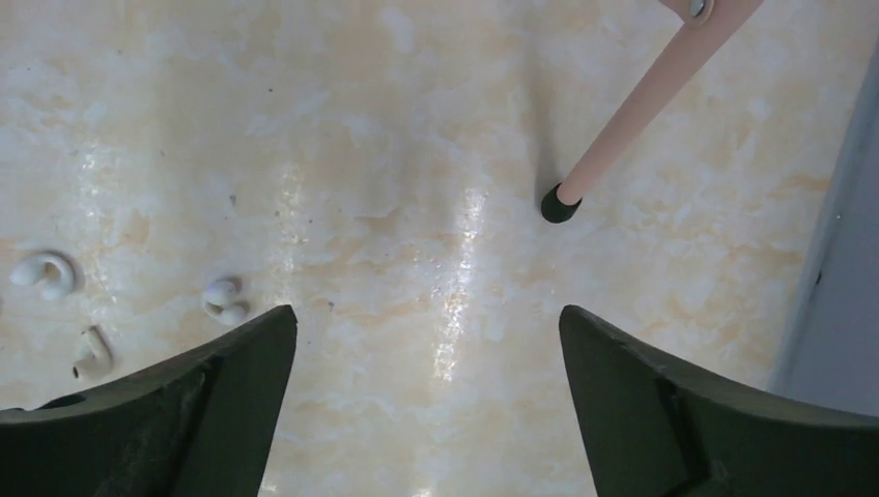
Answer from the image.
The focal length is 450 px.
[INFO] forward reach from the fingertips to the small stemmed white earbud at (221, 308): 3 inches
[INFO] sideways offset of the small stemmed white earbud at (221, 308) from fingertips: 5 inches to the left
